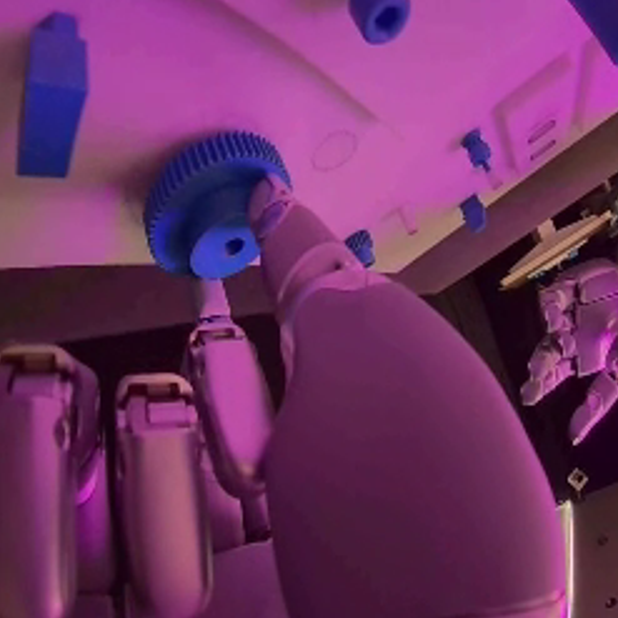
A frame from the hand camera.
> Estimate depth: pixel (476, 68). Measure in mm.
The depth is 131 mm.
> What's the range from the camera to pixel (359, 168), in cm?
Roughly 18.1 cm from the viewpoint.
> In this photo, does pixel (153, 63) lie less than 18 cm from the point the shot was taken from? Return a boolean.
True
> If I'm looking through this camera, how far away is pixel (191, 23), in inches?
Around 3.0 in.
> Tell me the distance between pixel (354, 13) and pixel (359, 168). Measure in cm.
I get 11.0 cm.
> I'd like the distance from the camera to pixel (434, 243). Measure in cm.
Roughly 37.0 cm from the viewpoint.
